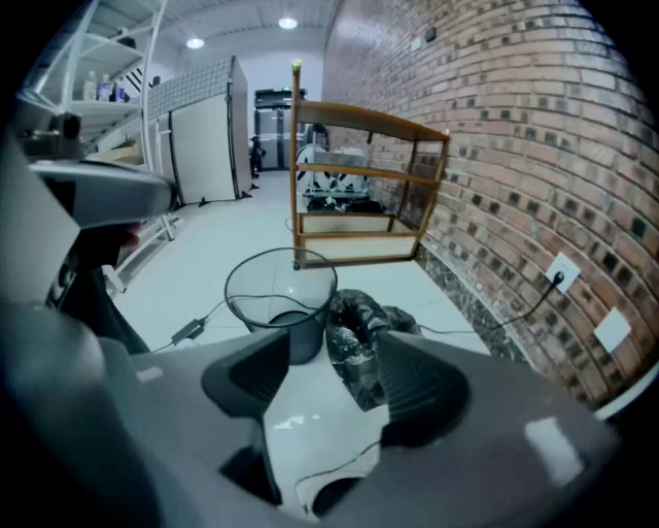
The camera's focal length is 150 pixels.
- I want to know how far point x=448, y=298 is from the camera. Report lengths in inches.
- about 24.9in
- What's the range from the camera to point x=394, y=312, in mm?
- about 440mm
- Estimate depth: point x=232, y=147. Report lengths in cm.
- about 141.0cm
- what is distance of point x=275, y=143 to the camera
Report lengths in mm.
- about 3961mm
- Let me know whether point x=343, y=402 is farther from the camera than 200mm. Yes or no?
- yes
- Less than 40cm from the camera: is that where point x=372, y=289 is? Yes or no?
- no
